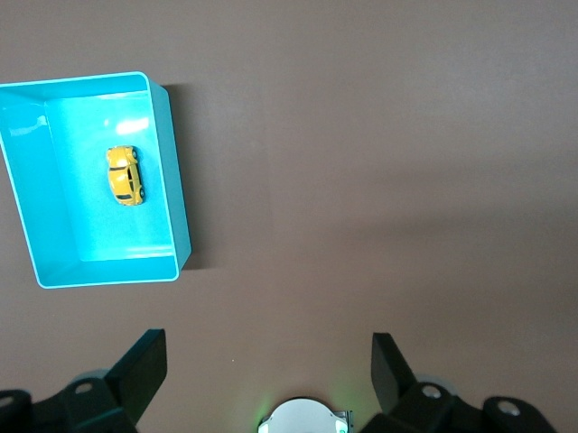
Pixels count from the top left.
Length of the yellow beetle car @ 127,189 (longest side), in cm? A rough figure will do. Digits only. 10
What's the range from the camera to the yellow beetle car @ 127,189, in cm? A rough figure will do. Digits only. 60
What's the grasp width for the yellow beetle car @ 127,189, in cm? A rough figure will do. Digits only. 5
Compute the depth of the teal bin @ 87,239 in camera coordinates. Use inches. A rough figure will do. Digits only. 26
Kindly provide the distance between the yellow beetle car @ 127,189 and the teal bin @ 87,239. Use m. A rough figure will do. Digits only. 0.15
